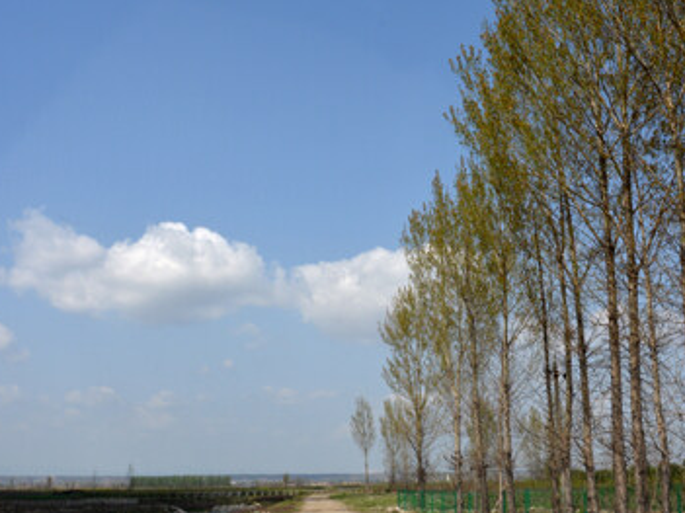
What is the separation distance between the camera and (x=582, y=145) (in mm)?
17732

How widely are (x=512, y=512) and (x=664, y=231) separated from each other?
13250 millimetres

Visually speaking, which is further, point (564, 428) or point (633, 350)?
point (564, 428)

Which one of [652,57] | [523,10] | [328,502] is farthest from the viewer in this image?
[328,502]

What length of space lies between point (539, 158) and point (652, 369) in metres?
5.95

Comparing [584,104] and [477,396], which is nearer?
[584,104]

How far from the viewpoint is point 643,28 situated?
1509 cm

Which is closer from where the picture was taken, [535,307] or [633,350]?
[633,350]

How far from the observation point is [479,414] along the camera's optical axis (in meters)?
29.5

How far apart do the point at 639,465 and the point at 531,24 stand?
995 cm

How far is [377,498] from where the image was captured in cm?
7006

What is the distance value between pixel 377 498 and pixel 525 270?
50543mm

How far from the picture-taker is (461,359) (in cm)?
3176

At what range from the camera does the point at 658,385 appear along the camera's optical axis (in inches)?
630

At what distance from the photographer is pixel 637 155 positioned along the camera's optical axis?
53.9 ft

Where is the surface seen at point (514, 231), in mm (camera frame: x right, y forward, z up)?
(5178, 23739, 764)

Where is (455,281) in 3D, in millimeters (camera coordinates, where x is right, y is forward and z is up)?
(4274, 29822, -959)

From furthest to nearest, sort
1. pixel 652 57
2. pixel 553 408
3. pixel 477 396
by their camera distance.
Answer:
pixel 477 396 → pixel 553 408 → pixel 652 57

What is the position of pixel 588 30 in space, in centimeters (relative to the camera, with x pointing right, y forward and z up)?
(509, 1633, 468)

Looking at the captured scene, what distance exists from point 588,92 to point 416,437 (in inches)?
1211

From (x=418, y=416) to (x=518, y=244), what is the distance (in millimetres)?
20847

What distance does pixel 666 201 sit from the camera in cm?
1586
